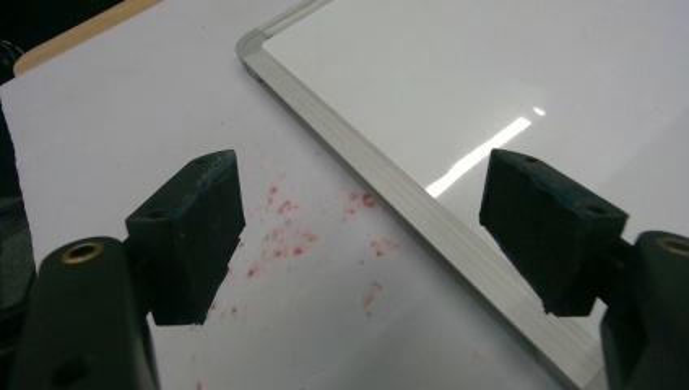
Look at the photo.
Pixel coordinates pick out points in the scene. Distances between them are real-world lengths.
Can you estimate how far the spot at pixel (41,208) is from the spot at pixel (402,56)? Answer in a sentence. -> The spot at pixel (402,56) and the spot at pixel (41,208) sit about 243 millimeters from each other.
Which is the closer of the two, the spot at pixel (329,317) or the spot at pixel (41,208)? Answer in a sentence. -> Comparing how far the spot at pixel (329,317) and the spot at pixel (41,208) are from the camera, the nearer is the spot at pixel (329,317).
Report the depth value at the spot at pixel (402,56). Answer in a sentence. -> The spot at pixel (402,56) is at a depth of 220 millimeters.
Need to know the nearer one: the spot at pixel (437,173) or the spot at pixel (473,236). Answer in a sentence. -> Out of the spot at pixel (437,173) and the spot at pixel (473,236), closest to the camera is the spot at pixel (473,236).
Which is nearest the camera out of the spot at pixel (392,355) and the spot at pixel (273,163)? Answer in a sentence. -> Of the two, the spot at pixel (392,355) and the spot at pixel (273,163), the one nearest the camera is the spot at pixel (392,355).
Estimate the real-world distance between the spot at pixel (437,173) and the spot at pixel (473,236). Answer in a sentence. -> A straight line from the spot at pixel (437,173) to the spot at pixel (473,236) would be 39 millimeters long.
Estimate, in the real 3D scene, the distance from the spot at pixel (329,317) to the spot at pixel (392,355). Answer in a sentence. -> Measured in 3D, the distance from the spot at pixel (329,317) to the spot at pixel (392,355) is 30 millimeters.
